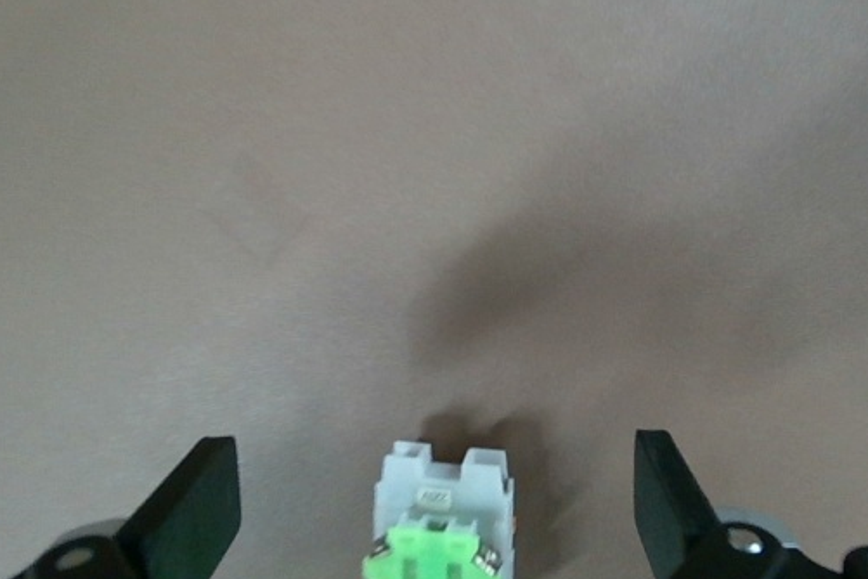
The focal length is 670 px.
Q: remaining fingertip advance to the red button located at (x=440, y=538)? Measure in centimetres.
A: 0.6 centimetres
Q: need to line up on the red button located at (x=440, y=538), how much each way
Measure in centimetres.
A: left 0.1 centimetres; down 2.7 centimetres
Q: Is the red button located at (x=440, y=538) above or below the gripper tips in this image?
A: below
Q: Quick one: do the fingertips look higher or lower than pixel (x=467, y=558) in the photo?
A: higher
